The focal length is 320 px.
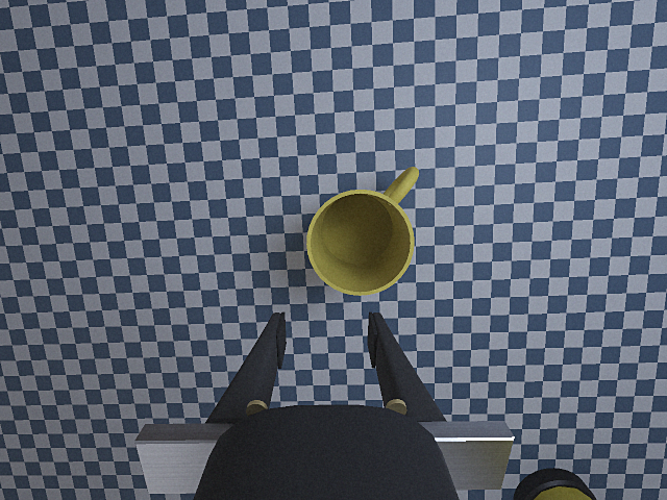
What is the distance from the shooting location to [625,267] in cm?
34.8

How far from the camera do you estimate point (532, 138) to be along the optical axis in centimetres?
33.1

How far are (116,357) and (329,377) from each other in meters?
0.262

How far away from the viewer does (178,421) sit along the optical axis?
16.03 inches

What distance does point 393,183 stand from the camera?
12.40 inches

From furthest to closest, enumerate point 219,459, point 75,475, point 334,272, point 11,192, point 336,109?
point 75,475, point 11,192, point 336,109, point 334,272, point 219,459

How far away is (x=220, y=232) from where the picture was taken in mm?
363

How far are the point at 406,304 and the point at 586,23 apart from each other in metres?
0.327

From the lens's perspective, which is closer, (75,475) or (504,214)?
(504,214)

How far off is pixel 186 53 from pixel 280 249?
0.224m

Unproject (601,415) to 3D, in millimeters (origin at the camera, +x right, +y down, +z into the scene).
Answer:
(313, 193, 378)

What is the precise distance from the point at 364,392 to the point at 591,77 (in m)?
0.409

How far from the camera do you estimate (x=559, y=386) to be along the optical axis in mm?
375

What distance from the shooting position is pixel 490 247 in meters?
0.352

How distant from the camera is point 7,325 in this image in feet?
1.299

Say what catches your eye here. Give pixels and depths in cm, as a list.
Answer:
- mug (363, 238): 35.3 cm

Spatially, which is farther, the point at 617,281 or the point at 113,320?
the point at 113,320

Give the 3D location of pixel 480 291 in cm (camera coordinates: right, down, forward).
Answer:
(16.4, 4.6, 36.0)
